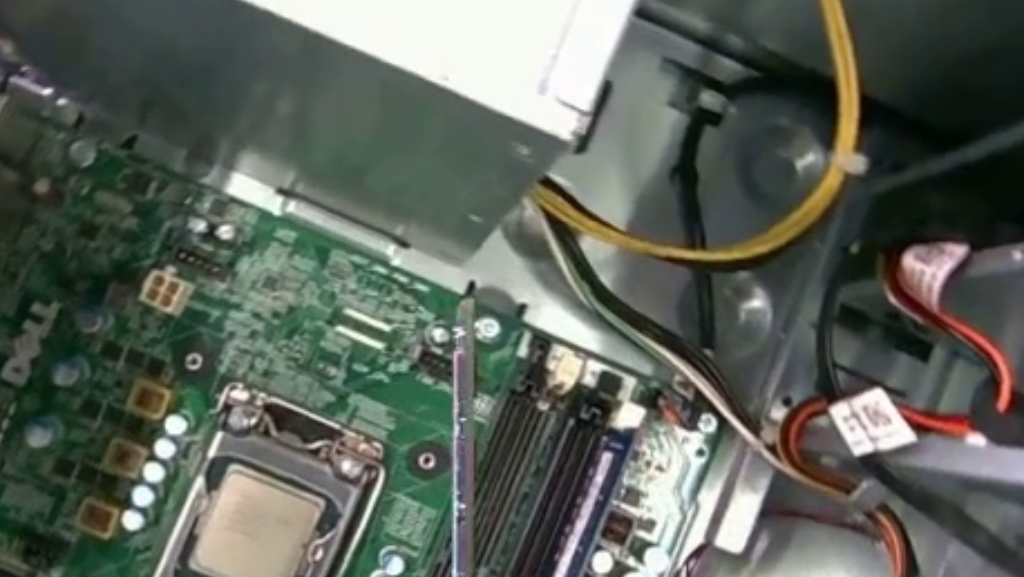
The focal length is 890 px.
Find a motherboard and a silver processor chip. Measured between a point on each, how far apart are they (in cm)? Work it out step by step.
Motherboard: at (139, 535), depth: about 25.9 cm
Silver processor chip: at (260, 524), depth: about 25.5 cm
Difference across the image: about 3.6 cm
Depth difference = 25.9 - 25.5 = 0.4 cm
Distance = sqrt(difference across the image^2 + depth difference^2) = sqrt(3.6^2 + 0.4^2) = 3.6 cm
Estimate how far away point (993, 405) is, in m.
0.199
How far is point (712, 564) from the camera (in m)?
0.281
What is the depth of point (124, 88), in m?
0.224
